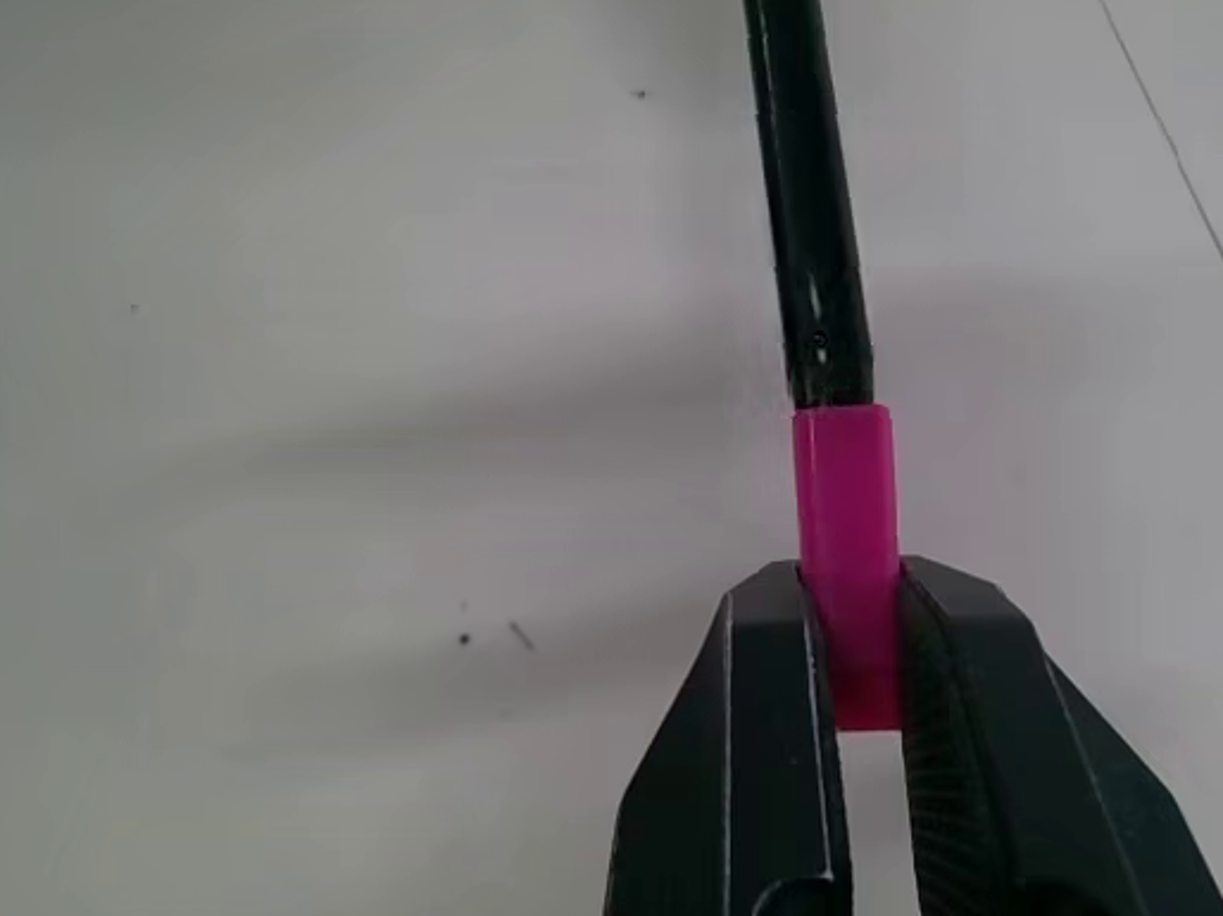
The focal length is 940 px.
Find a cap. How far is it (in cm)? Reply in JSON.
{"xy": [850, 519], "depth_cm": 9.1}
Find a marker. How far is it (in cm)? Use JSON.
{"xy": [805, 198], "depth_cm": 9.4}
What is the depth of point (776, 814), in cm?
6.2
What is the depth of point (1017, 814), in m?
0.06
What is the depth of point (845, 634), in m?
0.09
